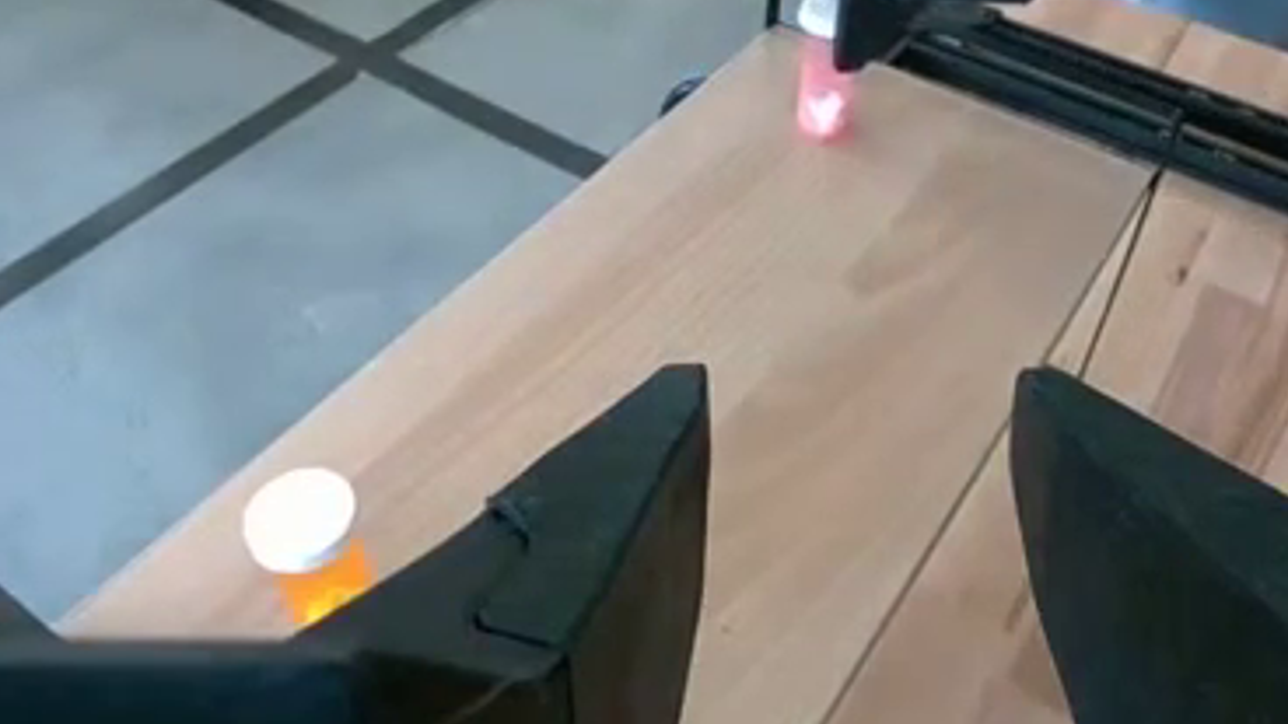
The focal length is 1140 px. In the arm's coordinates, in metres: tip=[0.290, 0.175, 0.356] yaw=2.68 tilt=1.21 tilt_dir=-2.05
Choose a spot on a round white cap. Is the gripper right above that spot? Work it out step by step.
Round white cap: at (299, 515)
Where the gripper would land: below the picture
Gap right in the picture ≈ -0.123 m
Gap up in the picture ≈ 0.096 m
Picture right, in the arm's axes = (cos(yaw), sin(yaw)) = (cos(2.68), sin(2.68)) = (-0.895, 0.445)
Picture up, in the arm's axes = (-sin(yaw), cos(yaw)) = (-0.445, -0.895)
Move = gap right * picture right + gap up * picture up = -0.123 * (-0.895, 0.445) + 0.096 * (-0.445, -0.895) = (0.067, -0.141) m
New position = tip + move = (0.290, 0.175) + (0.067, -0.141) = (0.357, 0.034) m
Length of the move = sqrt(0.067^2 + (-0.141)^2) = 0.156 m
Lined up (within 0.02 m)? 0.156 >= 0.02, so no
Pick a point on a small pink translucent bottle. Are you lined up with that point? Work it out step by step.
Small pink translucent bottle: at (827, 89)
Where the gripper would land: below the picture
Gap right in the picture ≈ 0.020 m
Gap up in the picture ≈ 0.342 m
Picture right, in the arm's axes = (cos(yaw), sin(yaw)) = (cos(2.68), sin(2.68)) = (-0.895, 0.445)
Picture up, in the arm's axes = (-sin(yaw), cos(yaw)) = (-0.445, -0.895)
Move = gap right * picture right + gap up * picture up = 0.020 * (-0.895, 0.445) + 0.342 * (-0.445, -0.895) = (-0.170, -0.297) m
New position = tip + move = (0.290, 0.175) + (-0.170, -0.297) = (0.120, -0.122) m
Length of the move = sqrt((-0.170)^2 + (-0.297)^2) = 0.342 m
Lined up (within 0.02 m)? 0.342 >= 0.02, so no
